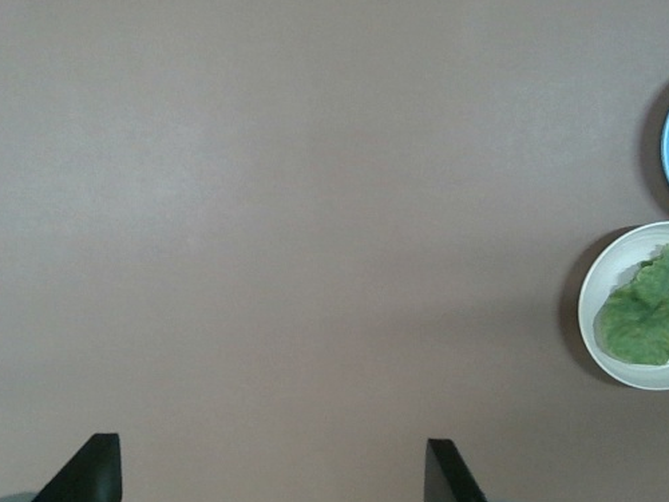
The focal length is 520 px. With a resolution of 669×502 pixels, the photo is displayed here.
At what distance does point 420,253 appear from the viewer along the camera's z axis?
619 mm

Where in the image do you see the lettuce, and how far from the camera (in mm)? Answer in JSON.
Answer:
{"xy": [648, 319], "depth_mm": 622}

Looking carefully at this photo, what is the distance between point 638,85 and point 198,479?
2.309 ft

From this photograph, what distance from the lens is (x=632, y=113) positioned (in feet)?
2.02

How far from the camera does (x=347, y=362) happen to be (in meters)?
0.63

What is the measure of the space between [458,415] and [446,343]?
0.09m

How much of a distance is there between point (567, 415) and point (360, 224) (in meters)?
0.35

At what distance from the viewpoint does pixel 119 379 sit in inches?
24.27

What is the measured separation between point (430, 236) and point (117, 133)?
1.259 ft

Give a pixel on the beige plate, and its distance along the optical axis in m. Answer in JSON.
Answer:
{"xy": [592, 343], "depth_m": 0.615}

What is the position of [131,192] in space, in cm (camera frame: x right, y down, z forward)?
(-23.8, -6.9, 59.7)

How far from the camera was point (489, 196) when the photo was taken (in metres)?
0.62

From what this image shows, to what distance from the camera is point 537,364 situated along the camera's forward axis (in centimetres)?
63.7

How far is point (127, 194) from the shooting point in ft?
1.96

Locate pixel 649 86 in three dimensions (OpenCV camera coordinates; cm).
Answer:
(35.9, -18.7, 61.4)

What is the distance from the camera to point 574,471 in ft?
2.14
